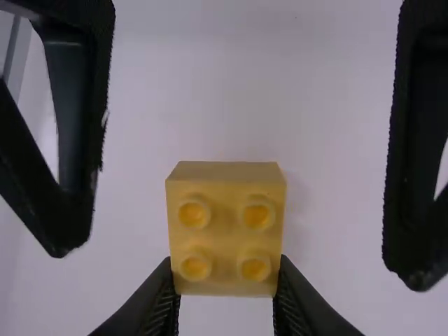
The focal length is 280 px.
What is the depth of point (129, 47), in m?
0.288
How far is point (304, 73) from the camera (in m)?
0.274
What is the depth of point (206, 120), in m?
0.274
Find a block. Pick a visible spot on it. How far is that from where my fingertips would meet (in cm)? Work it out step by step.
Where the fingertips would meet: pixel (226, 271), depth ≈ 9.5 cm
Block: pixel (226, 206), depth ≈ 7.2 cm
Ahead = object depth - fingertip depth = 7.2 - 9.5 = -2.3 cm
Right of the fingertips ≈ 0.0 cm
Down from the fingertips ≈ -2.6 cm
Total distance = sqrt(ahead^2 + right^2 + down^2) = sqrt((-2.3)^2 + 0.0^2 + (-2.6)^2) = 3.5 cm
